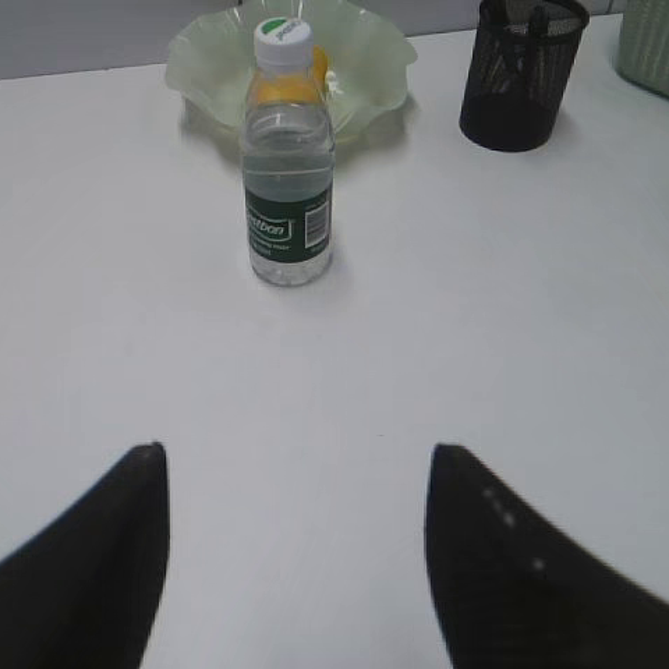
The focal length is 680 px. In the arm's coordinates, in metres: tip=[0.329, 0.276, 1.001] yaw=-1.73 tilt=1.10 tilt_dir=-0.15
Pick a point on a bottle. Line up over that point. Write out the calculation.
Bottle: at (287, 145)
Where the gripper would land: below the picture
Error right in the picture ≈ -0.001 m
Error up in the picture ≈ 0.280 m
Picture right, in the arm's axes = (cos(yaw), sin(yaw)) = (cos(-1.73), sin(-1.73)) = (-0.159, -0.987)
Picture up, in the arm's axes = (-sin(yaw), cos(yaw)) = (0.987, -0.159)
Move = error right × picture right + error up × picture up = -0.001 × (-0.159, -0.987) + 0.280 × (0.987, -0.159) = (0.277, -0.044) m
Target = tip + move = (0.329, 0.276) + (0.277, -0.044) = (0.606, 0.232) m
Distance to move = √(0.277² + (-0.044)²) = 0.280 m
Lined up before the move (within 0.02 m)? 0.280 ≥ 0.02, so no
